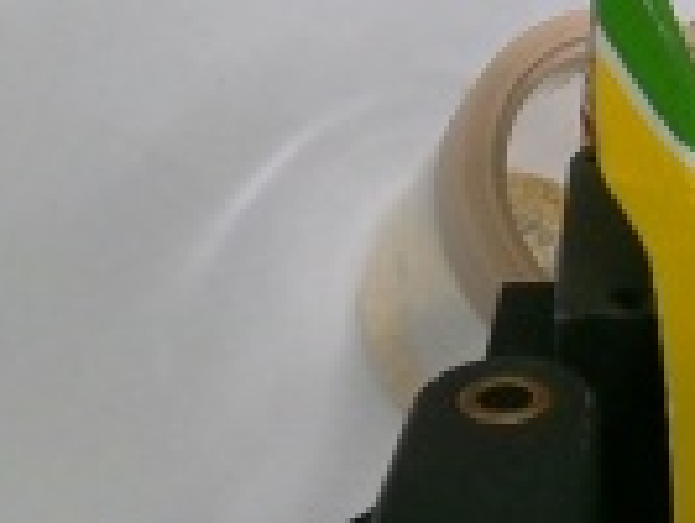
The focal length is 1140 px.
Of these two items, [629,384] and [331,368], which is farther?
[331,368]

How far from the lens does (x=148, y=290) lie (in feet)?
0.95

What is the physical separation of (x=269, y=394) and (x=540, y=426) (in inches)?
8.66

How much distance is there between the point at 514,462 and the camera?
0.221ft

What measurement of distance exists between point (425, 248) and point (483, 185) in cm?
9.2

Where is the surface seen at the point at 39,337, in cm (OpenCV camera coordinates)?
(-6.7, 1.7, 28.2)

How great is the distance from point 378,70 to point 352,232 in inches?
1.89

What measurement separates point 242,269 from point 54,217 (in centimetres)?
4.4

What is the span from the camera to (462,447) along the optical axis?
0.07 meters

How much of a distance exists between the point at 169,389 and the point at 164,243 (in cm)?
3.6

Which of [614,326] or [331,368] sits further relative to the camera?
[331,368]

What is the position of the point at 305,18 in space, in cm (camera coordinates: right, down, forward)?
(-1.0, -6.7, 31.9)

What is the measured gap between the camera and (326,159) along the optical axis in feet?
1.01

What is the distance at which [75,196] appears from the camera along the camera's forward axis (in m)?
0.29

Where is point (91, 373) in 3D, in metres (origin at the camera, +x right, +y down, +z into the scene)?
(-0.056, 0.025, 0.282)

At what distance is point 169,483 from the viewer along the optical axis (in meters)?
0.28

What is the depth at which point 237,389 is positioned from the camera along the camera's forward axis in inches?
11.27

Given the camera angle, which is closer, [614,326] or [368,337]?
[614,326]

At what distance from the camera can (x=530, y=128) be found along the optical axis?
0.23 meters

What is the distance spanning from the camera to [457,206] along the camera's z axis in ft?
0.69

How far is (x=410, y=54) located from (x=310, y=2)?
0.03 metres
